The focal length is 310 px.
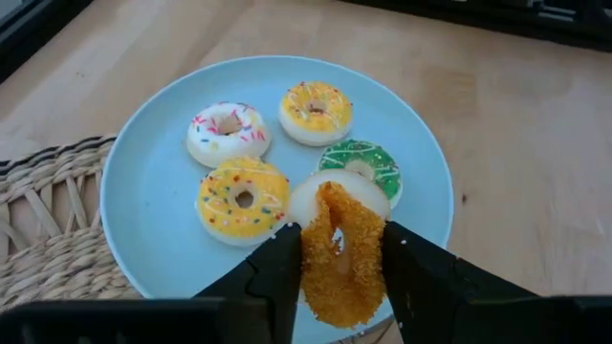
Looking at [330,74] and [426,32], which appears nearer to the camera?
[330,74]

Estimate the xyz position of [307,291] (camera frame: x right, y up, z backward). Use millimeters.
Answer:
(0, -35, -92)

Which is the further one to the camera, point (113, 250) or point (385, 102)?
point (385, 102)

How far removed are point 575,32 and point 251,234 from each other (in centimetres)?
29.8

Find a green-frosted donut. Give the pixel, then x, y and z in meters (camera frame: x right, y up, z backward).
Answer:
(360, 164), at (0.026, 0.005, -0.153)

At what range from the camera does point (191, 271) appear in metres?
0.137

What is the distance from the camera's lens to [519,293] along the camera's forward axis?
0.191 ft

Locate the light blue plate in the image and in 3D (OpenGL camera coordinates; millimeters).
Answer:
(152, 191), at (-76, -8, -151)

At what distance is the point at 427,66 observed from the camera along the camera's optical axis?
22.4cm

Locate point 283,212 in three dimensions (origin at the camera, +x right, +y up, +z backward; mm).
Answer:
(-11, -17, -139)

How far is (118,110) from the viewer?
19.2 centimetres

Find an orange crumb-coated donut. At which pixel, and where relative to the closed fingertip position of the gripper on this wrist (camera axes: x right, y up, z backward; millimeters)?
[341,258], offset (0, -6, 16)

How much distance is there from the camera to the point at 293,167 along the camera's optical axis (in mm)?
165

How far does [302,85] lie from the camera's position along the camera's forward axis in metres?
0.178

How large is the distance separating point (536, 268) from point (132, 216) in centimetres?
20.0

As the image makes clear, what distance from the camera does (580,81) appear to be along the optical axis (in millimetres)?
222

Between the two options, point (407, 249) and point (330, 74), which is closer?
point (407, 249)

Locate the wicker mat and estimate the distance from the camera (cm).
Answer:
(48, 238), 15.0 cm

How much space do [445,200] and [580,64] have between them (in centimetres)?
19.1

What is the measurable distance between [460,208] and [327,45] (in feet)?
0.486

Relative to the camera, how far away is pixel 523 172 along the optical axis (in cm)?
18.3

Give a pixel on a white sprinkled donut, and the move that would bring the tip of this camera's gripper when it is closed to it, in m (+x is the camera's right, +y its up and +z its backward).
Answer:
(228, 133), offset (-0.053, 0.042, -0.056)
